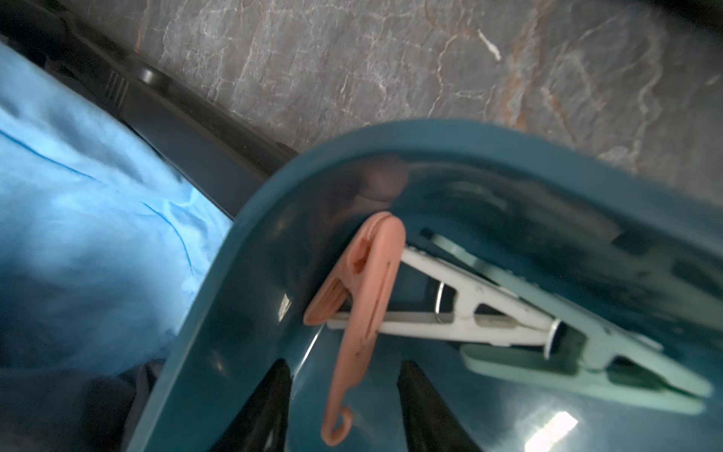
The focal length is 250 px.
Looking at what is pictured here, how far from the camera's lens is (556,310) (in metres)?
0.081

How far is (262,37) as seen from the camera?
0.145 m

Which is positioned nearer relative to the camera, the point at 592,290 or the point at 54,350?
the point at 592,290

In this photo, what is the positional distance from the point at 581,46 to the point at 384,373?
13.9 cm

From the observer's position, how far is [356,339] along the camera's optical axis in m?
0.088

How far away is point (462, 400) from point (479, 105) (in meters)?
0.109

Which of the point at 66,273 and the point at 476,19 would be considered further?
the point at 66,273

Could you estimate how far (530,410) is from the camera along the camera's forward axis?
3.54 inches

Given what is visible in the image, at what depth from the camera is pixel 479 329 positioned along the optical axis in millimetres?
87

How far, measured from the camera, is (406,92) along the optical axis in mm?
114

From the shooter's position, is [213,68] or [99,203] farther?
[213,68]

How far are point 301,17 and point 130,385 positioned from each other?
20.1 cm

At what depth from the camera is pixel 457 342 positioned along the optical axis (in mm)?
99

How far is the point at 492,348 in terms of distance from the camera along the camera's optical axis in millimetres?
91

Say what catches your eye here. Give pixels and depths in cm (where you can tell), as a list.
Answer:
- pink clothespin [367,298]: 8.7 cm
- white clothespin [450,309]: 9.8 cm
- teal tray [274,196]

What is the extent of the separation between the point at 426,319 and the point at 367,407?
48 millimetres

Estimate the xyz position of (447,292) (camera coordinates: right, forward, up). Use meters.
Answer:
(0.038, 0.098, -0.024)

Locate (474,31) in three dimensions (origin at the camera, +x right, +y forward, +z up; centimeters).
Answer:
(5.3, 10.5, 7.6)
